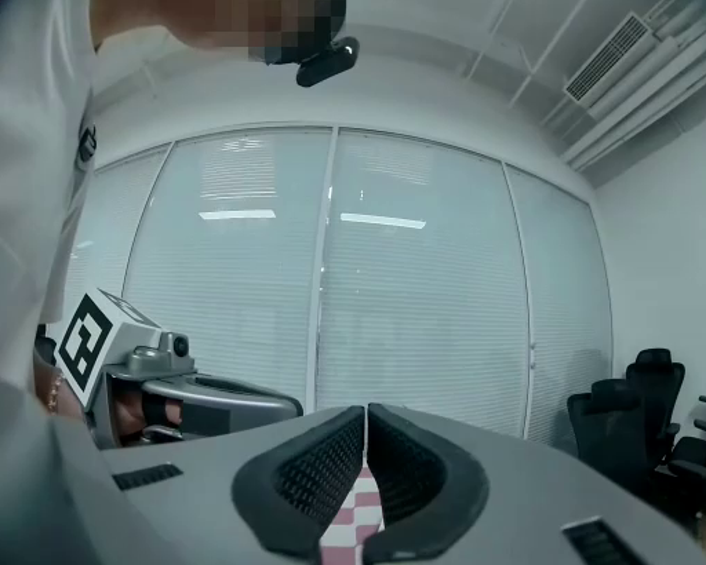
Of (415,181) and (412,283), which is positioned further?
(415,181)

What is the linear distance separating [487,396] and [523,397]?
25.8 cm

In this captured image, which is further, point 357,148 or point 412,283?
point 357,148

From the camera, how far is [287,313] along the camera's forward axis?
844mm

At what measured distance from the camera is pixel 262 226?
3.054ft

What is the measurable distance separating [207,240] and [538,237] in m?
1.889

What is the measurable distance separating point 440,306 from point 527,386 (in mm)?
690

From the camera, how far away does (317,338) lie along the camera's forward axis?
2.698 feet

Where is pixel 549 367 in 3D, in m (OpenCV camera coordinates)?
(1.123, 0.467, 0.840)

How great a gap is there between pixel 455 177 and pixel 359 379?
122.0 cm

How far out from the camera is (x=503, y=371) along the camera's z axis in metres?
0.828

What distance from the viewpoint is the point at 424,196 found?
3.396 feet

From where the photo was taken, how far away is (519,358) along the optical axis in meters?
0.847

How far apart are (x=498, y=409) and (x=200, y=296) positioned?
4.975 feet

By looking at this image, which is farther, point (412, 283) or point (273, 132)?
point (273, 132)

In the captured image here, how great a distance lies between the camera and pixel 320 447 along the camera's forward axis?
0.068 meters

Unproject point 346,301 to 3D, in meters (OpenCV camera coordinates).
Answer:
(-0.027, 0.078, 0.873)

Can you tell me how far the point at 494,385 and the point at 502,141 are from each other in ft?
5.643

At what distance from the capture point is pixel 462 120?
123.6cm

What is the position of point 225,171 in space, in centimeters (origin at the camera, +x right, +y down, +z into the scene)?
(-69.9, -61.4, 100.0)

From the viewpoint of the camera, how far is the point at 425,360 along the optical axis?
0.829 metres
